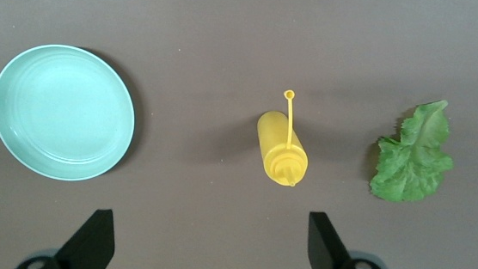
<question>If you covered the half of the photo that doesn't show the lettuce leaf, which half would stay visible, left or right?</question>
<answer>right</answer>
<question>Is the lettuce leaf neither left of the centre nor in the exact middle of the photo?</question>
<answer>yes</answer>
